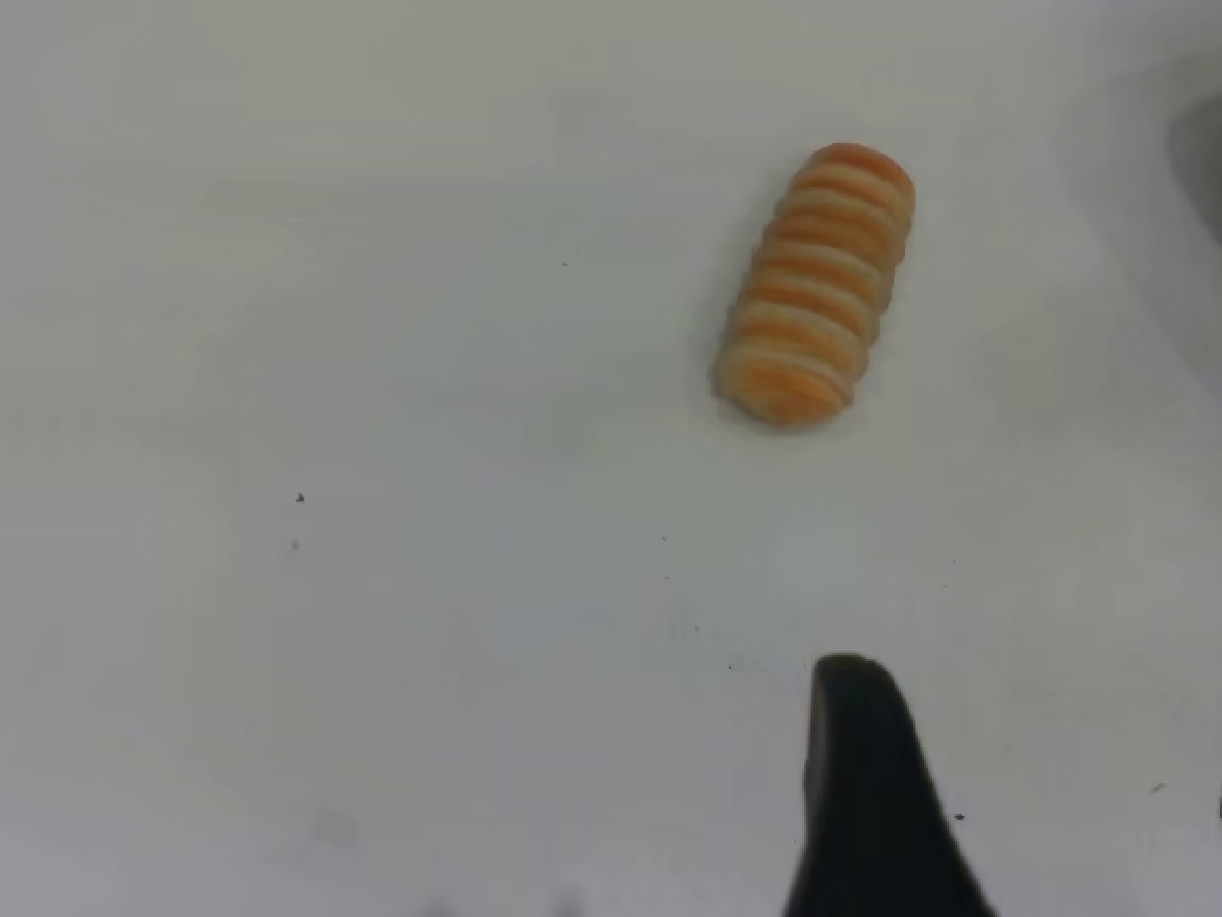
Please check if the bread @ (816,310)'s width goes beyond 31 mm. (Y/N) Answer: Y.
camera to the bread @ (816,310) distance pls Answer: 50.8 cm.
